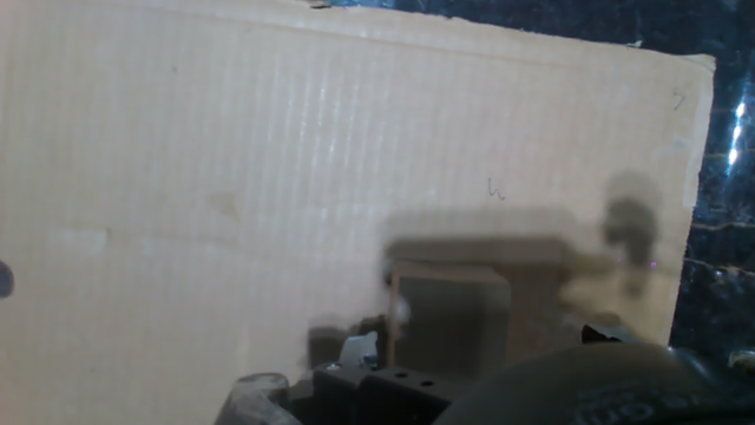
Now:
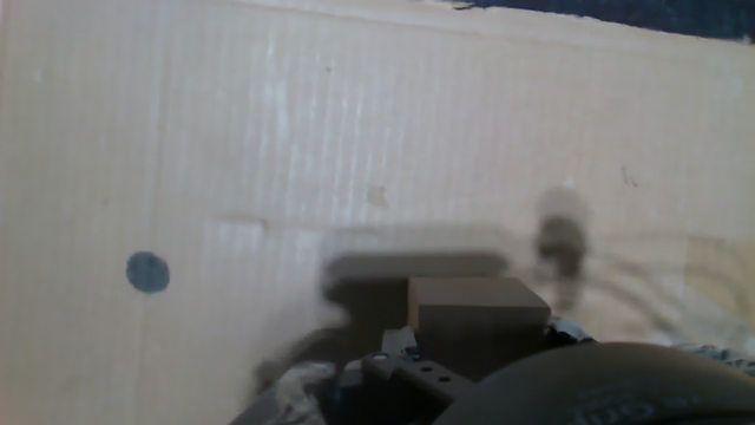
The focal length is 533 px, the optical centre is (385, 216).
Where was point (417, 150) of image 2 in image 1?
[270, 157]
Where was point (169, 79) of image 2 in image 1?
[12, 80]
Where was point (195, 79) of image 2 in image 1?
[38, 80]
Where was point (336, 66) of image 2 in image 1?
[184, 67]
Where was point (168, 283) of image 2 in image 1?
[13, 289]
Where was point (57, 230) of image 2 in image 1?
out of view
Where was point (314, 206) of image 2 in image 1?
[161, 213]
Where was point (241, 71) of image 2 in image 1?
[84, 72]
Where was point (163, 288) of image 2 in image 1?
[9, 294]
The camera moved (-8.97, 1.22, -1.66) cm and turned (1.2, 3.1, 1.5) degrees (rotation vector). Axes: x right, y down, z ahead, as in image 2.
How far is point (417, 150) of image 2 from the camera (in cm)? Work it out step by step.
In image 1: (270, 157)
Lens distortion: small
Without the rotation = (270, 157) rotated by (-1.2, -3.1, -1.5) degrees = (238, 171)
Parallax in x = 238 - 417 = -179 px
Pixels from centre = 238 - 385 = -147 px
Depth = (focal length × move right - pixels from centre × move ahead) / parallax = (533 × (-8.97) - (-147) × (-1.66)) / (-179) = (-4781.01 - 244.02) / (-179) = -5025.03 / (-179) = 28.1 cm
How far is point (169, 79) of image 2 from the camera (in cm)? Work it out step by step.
In image 1: (12, 80)
Lens distortion: small
Without the rotation = (12, 80) rotated by (-1.2, -3.1, -1.5) degrees = (-34, 97)
Parallax in x = -34 - 169 = -203 px
Pixels from centre = -34 - 385 = -419 px
Depth = (focal length × move right - pixels from centre × move ahead) / parallax = (533 × (-8.97) - (-419) × (-1.66)) / (-203) = (-4781.01 - 695.54) / (-203) = -5476.55 / (-203) = 27.0 cm
